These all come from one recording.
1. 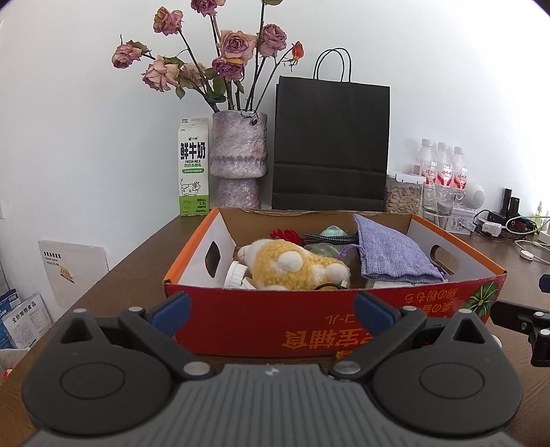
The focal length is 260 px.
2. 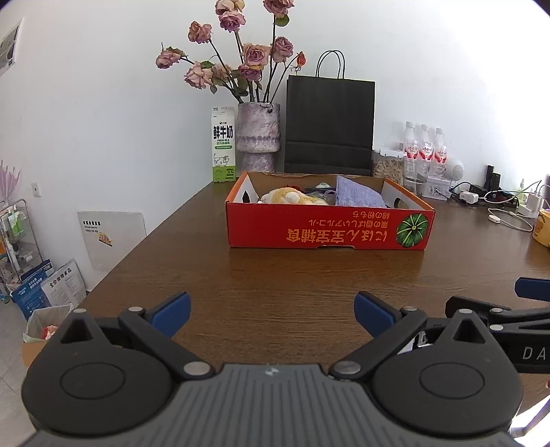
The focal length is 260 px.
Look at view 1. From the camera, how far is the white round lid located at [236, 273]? 10.5 inches.
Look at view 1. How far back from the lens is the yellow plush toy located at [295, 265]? 9.4 inches.
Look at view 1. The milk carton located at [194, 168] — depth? 22.5 inches.
